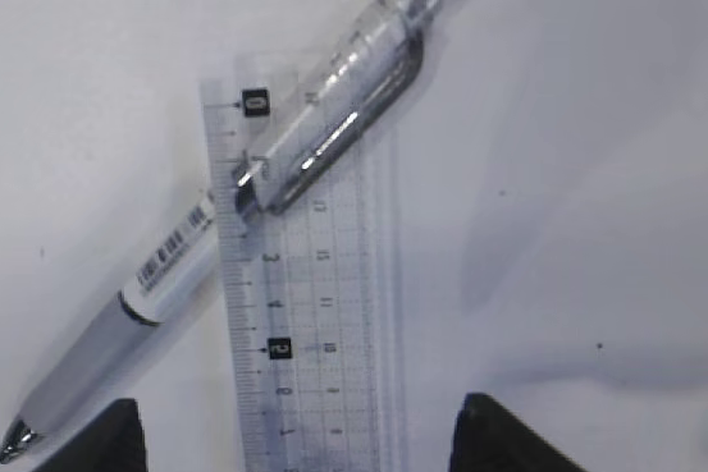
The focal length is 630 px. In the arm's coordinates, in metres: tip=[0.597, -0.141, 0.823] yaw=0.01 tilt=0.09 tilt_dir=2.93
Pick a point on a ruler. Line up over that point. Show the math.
Ruler: at (296, 265)
Spot straight below the gripper: (300, 366)
Error right in the picture: about -0.001 m
Error up in the picture: about 0.023 m
Picture right, in the arm's axes = (cos(yaw), sin(yaw)) = (cos(0.01), sin(0.01)) = (1.000, 0.010)
Picture up, in the arm's axes = (-sin(yaw), cos(yaw)) = (-0.010, 1.000)
Move = error right * picture right + error up * picture up = -0.001 * (1.000, 0.010) + 0.023 * (-0.010, 1.000) = (-0.001, 0.023) m
Goal = tip + move = (0.597, -0.141) + (-0.001, 0.023) = (0.596, -0.118) m
Length of the move = sqrt((-0.001)^2 + 0.023^2) = 0.023 m
Lined up already (within 0.02 m)? 0.023 >= 0.02, so no
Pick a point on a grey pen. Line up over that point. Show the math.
Grey pen: at (377, 60)
Spot straight below the gripper: (300, 366)
Error right in the picture: about 0.014 m
Error up in the picture: about 0.063 m
Picture right, in the arm's axes = (cos(yaw), sin(yaw)) = (cos(0.01), sin(0.01)) = (1.000, 0.010)
Picture up, in the arm's axes = (-sin(yaw), cos(yaw)) = (-0.010, 1.000)
Move = error right * picture right + error up * picture up = 0.014 * (1.000, 0.010) + 0.063 * (-0.010, 1.000) = (0.013, 0.063) m
Goal = tip + move = (0.597, -0.141) + (0.013, 0.063) = (0.610, -0.078) m
Length of the move = sqrt(0.013^2 + 0.063^2) = 0.064 m
Lined up already (within 0.02 m)? 0.064 >= 0.02, so no
